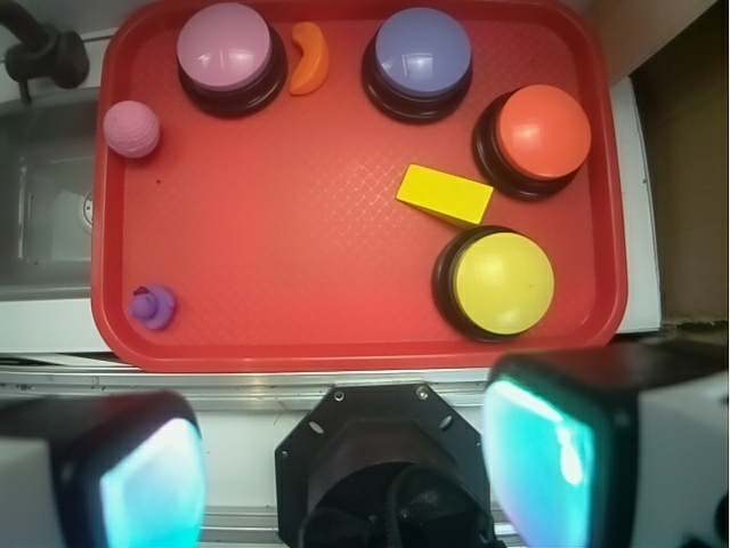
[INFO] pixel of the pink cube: Pink cube not found
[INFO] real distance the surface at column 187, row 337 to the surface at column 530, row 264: 0.26 metres
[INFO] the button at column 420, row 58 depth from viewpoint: 0.27 metres
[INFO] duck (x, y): column 153, row 308
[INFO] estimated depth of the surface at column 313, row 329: 0.29 metres
